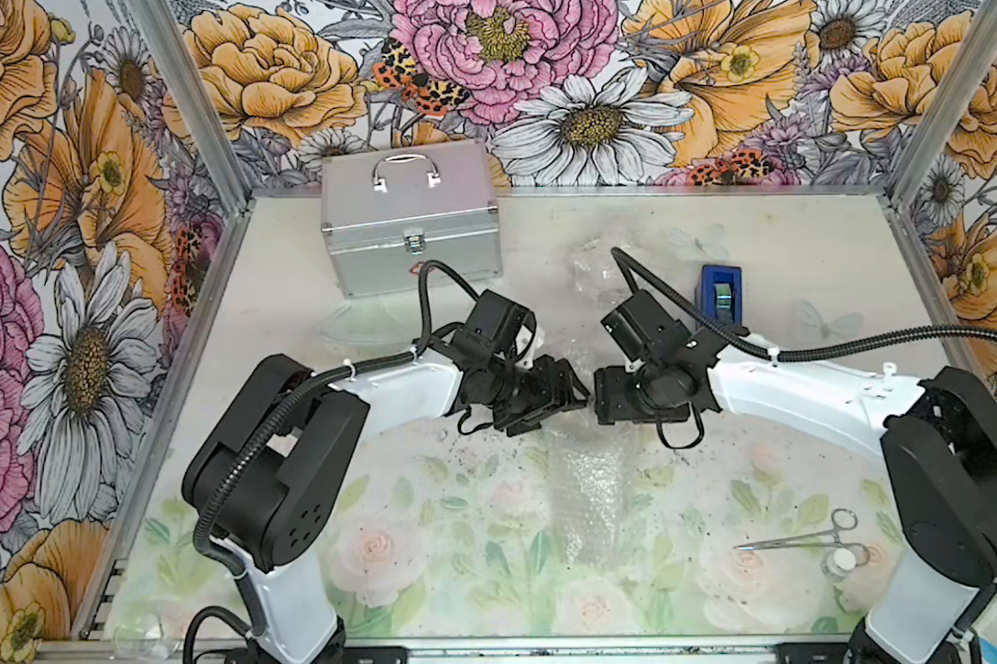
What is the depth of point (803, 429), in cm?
58.1
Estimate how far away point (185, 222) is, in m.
1.106
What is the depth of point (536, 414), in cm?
83.4
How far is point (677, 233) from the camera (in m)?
1.181
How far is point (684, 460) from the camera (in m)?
0.920
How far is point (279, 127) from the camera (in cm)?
117.0
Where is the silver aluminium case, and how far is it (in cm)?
(385, 214), 99.8 cm
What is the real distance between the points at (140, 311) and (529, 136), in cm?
64.5
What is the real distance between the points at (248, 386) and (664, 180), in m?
0.905
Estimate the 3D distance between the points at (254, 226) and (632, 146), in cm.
66.8
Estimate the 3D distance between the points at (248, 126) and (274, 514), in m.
0.850
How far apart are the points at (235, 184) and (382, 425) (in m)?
0.803
